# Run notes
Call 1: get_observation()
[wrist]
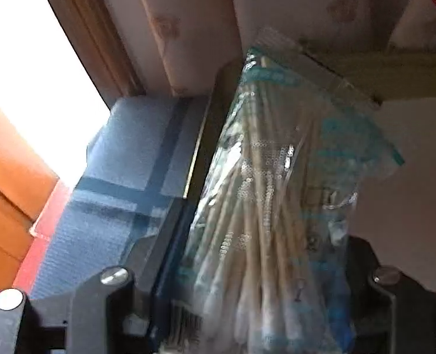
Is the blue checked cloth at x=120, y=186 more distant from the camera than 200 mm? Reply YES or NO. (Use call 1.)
YES
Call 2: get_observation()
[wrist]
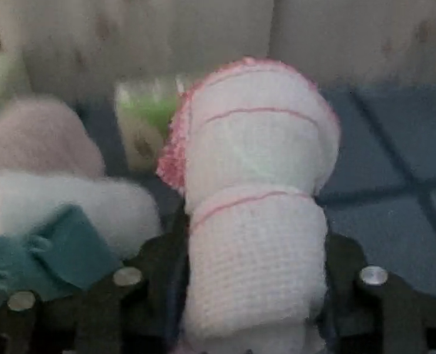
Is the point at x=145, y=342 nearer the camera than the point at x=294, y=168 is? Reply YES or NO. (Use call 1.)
YES
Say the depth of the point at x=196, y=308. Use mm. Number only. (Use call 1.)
83
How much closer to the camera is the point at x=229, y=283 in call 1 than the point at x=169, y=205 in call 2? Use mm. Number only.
110
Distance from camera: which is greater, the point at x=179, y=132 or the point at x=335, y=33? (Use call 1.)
point at x=179, y=132
